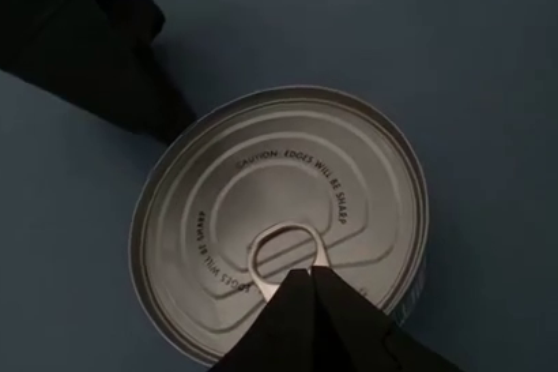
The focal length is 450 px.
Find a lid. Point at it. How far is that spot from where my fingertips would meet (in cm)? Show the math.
Where the fingertips would meet: pixel (309, 285), depth: about 10.9 cm
Lid: pixel (297, 157), depth: about 12.2 cm
Ahead = object depth - fingertip depth = 12.2 - 10.9 = 1.3 cm
Right of the fingertips: about -0.2 cm
Down from the fingertips: about -3.3 cm
Straight-line distance = sqrt(ahead^2 + right^2 + down^2) = sqrt(1.3^2 + (-0.2)^2 + (-3.3)^2) = 3.6 cm
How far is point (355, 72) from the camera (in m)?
0.159
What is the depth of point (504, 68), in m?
0.141
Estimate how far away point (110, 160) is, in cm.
18.0
